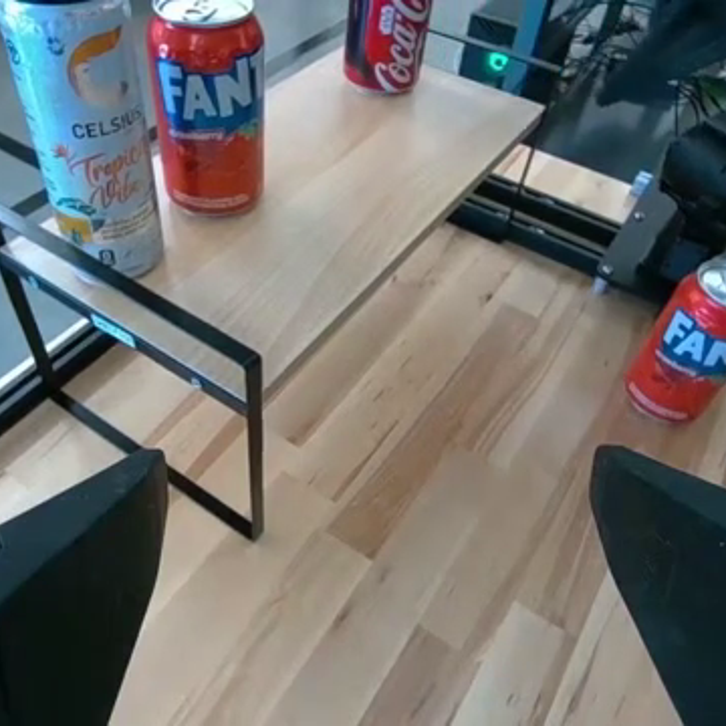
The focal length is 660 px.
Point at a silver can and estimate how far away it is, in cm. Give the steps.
Position in the image: (85, 122)
Endpoints: (33, 147), (148, 117)
Size in pixels = √((148 - 33)² + (147 - 117)²) = 119 px
True size ≈ 5.7 cm
Depth = focal length · true size / size in pixels = 660 · 5.7 / 119 = 31.6 cm
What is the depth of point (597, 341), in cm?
58.4
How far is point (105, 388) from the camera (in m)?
0.52
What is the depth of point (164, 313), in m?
0.32
